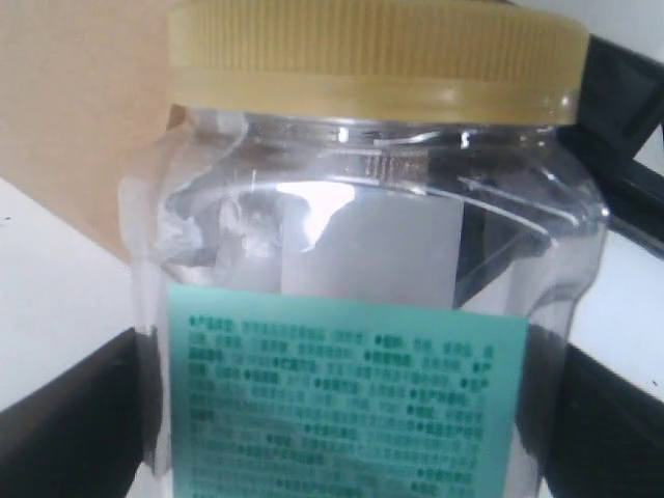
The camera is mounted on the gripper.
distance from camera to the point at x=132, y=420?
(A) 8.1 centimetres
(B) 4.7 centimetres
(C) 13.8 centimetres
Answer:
(A) 8.1 centimetres
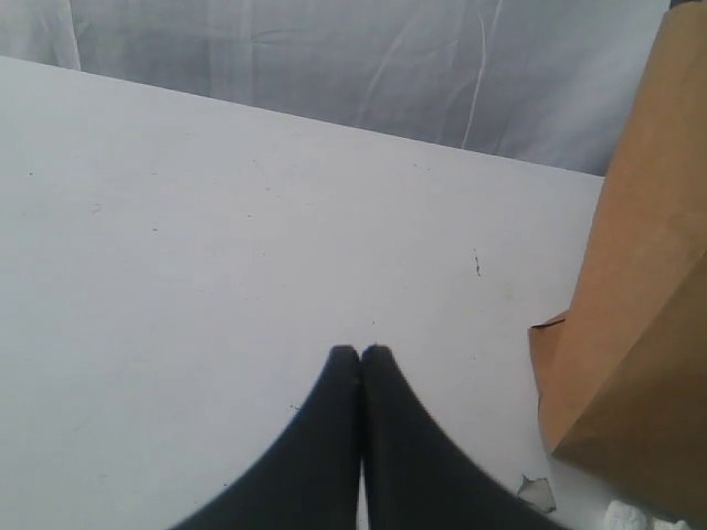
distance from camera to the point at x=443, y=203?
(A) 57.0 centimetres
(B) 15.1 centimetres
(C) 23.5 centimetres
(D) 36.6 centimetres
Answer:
(A) 57.0 centimetres
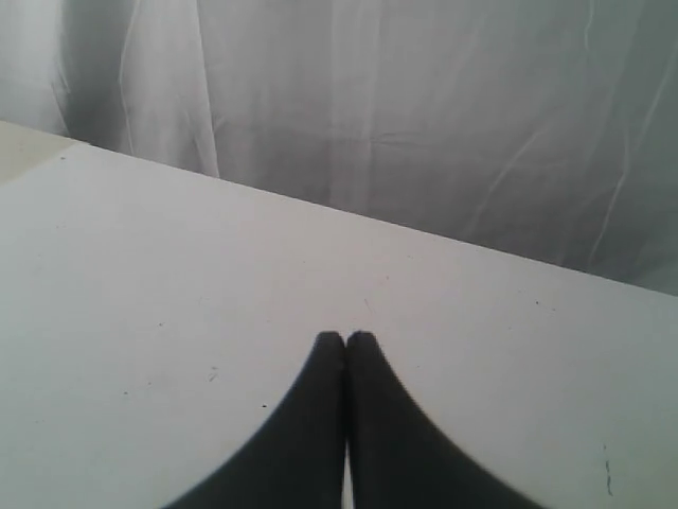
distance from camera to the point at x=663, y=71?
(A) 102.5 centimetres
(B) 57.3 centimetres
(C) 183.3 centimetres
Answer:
(B) 57.3 centimetres
